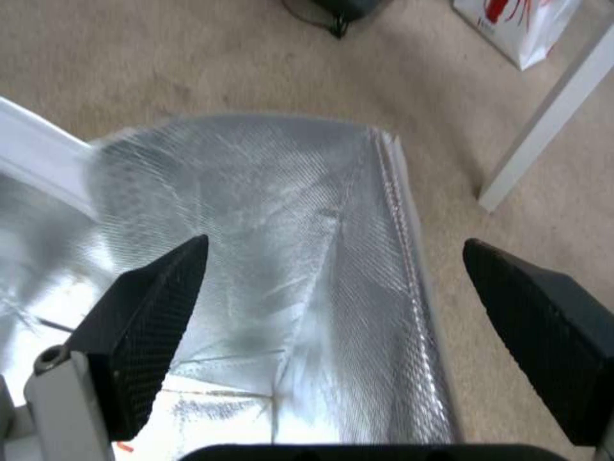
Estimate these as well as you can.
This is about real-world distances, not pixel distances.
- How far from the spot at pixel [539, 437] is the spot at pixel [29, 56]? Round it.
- Roughly 84 cm in a straight line.
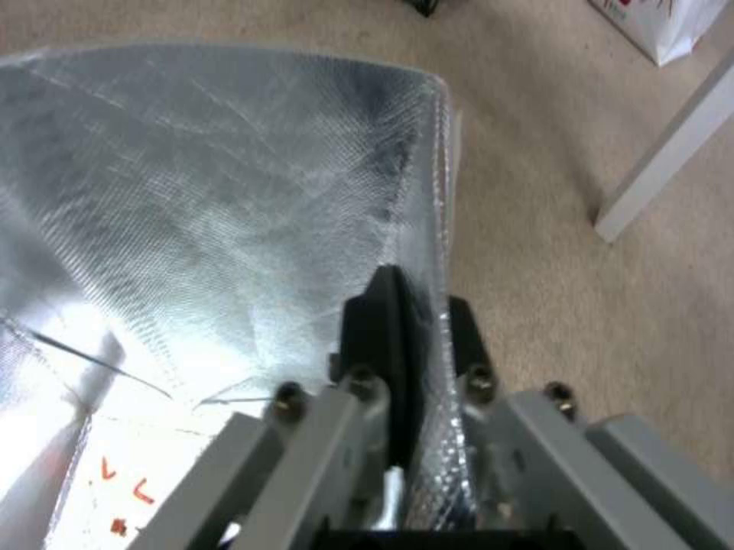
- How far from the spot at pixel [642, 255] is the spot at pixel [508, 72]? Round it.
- Roughly 34 cm in a straight line.
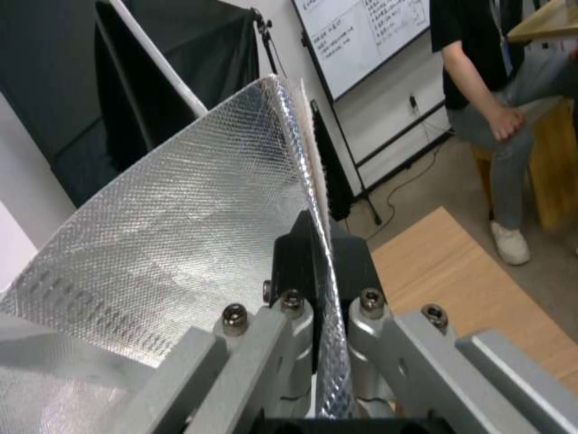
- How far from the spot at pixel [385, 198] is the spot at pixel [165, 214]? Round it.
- Roughly 250 cm in a straight line.
